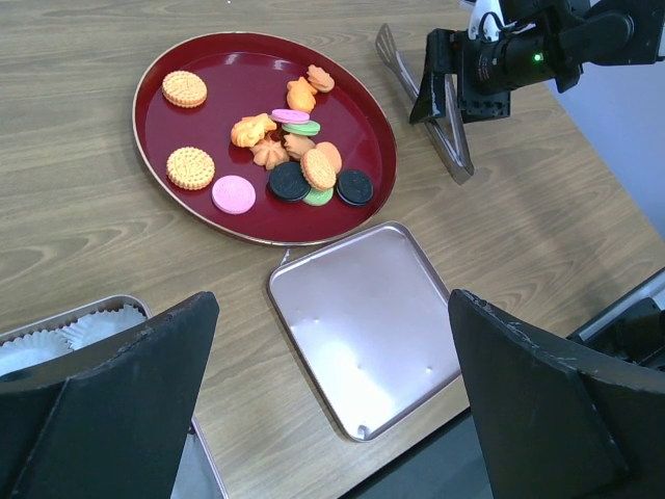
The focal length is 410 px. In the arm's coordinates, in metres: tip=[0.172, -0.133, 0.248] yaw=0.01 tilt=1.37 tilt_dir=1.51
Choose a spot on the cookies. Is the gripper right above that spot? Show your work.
Cookies: pixel (318, 167)
Spot straight below the gripper: (245, 392)
Error right in the picture ≈ 0.050 m
Error up in the picture ≈ 0.229 m
Picture right, in the arm's axes = (cos(yaw), sin(yaw)) = (cos(0.01), sin(0.01)) = (1.000, 0.010)
Picture up, in the arm's axes = (-sin(yaw), cos(yaw)) = (-0.010, 1.000)
Move = error right * picture right + error up * picture up = 0.050 * (1.000, 0.010) + 0.229 * (-0.010, 1.000) = (0.048, 0.230) m
Target = tip + move = (0.172, -0.133) + (0.048, 0.230) = (0.220, 0.097) m
Distance to move = sqrt(0.048^2 + 0.230^2) = 0.235 m
Lined up (within 0.02 m)? 0.235 >= 0.02, so no
